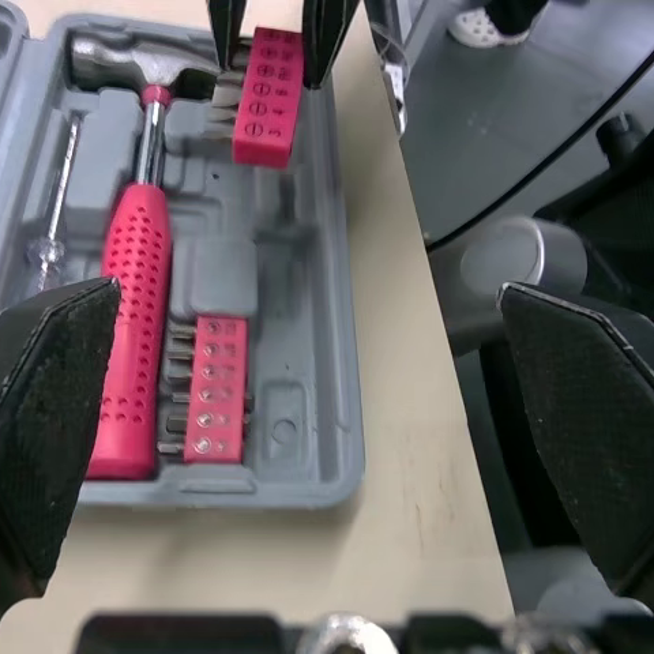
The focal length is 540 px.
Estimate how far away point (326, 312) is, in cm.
18.8
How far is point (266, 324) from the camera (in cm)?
18.7
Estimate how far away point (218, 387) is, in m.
0.162
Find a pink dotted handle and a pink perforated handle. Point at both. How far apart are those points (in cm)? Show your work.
Pink dotted handle: pixel (265, 128), depth ≈ 16.2 cm
Pink perforated handle: pixel (138, 239), depth ≈ 18.1 cm
Difference across the image ≈ 5.3 cm
Depth difference = 18.1 - 16.2 = 1.9 cm
Total distance = √(difference across the image² + depth difference²) = √(5.3² + 1.9²) = 5.6 cm
